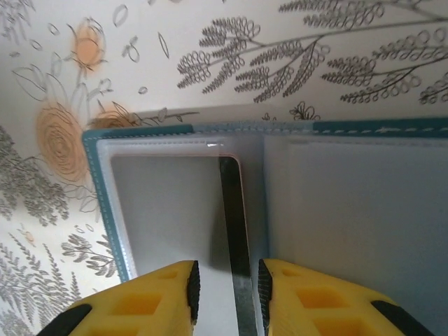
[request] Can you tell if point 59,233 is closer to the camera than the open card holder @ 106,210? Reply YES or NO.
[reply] NO
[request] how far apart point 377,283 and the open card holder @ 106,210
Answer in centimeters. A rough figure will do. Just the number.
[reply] 11
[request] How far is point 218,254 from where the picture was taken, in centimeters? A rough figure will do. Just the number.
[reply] 9
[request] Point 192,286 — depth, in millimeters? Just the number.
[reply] 79
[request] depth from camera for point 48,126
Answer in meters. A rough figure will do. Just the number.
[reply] 0.14
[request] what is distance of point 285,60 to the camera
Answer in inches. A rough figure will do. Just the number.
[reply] 3
